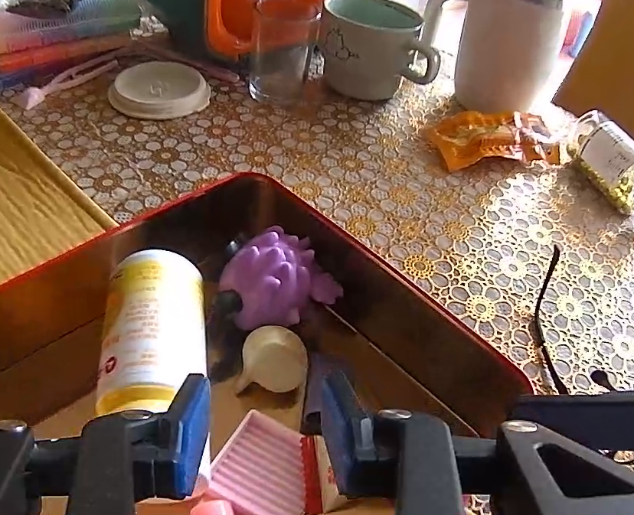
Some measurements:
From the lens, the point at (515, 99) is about 47 centimetres away.
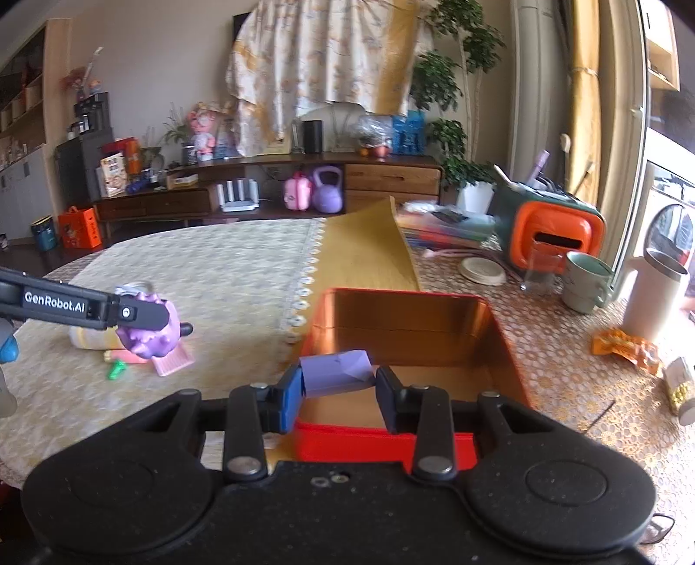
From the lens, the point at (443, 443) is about 6 centimetres away.
